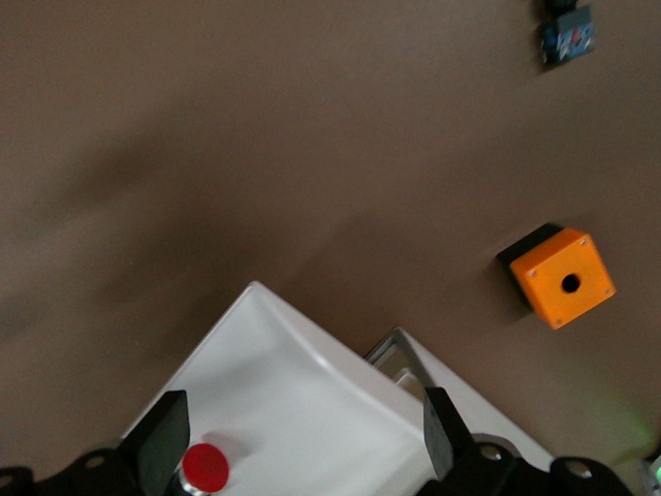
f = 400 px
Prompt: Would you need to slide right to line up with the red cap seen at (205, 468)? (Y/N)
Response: N.

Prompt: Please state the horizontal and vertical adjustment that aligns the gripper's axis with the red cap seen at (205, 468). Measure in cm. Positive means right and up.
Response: -8.8, -12.7

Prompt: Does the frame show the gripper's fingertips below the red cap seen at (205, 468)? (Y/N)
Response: N.

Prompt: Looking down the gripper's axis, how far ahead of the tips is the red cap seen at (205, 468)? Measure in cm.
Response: 13.3

